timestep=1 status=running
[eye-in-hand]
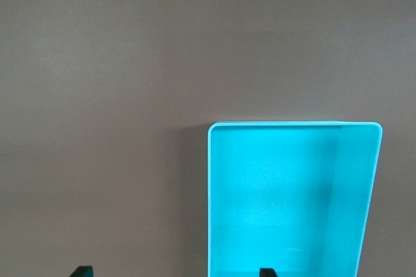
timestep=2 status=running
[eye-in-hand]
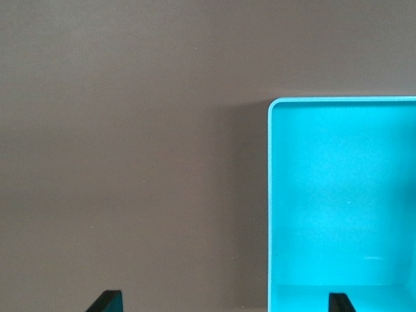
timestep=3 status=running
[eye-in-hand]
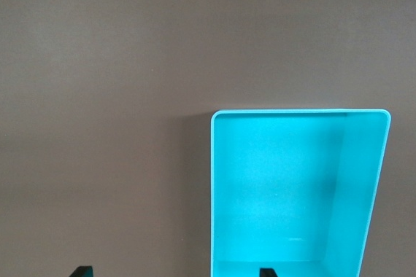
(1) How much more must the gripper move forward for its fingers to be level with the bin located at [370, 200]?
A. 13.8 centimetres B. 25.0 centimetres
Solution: B
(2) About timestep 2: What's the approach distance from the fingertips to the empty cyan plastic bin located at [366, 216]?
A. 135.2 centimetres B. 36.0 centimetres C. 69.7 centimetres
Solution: B
